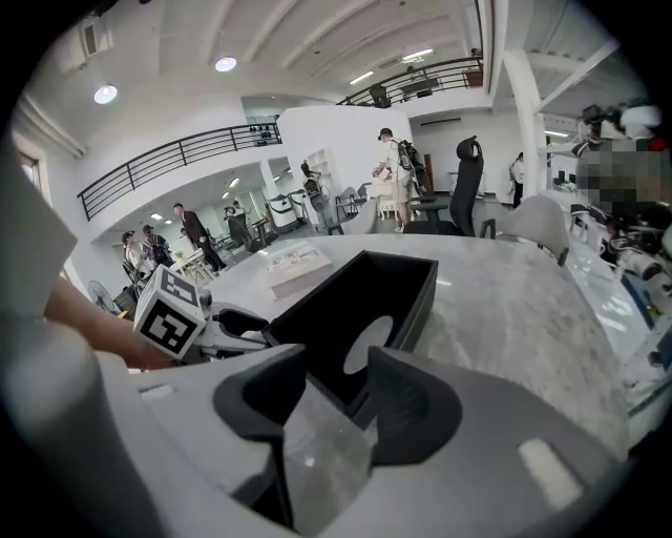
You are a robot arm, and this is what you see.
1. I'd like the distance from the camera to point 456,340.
roughly 18.4 cm
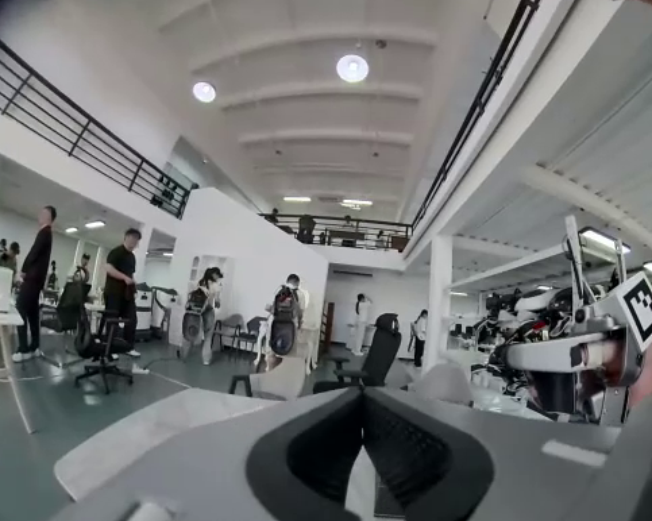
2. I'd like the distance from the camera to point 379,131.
roughly 539.8 cm
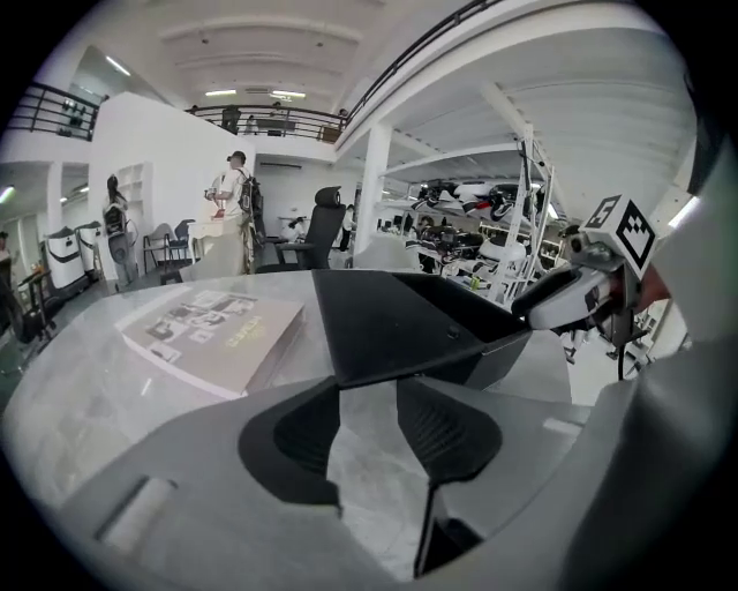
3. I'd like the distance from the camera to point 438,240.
roughly 143.3 cm
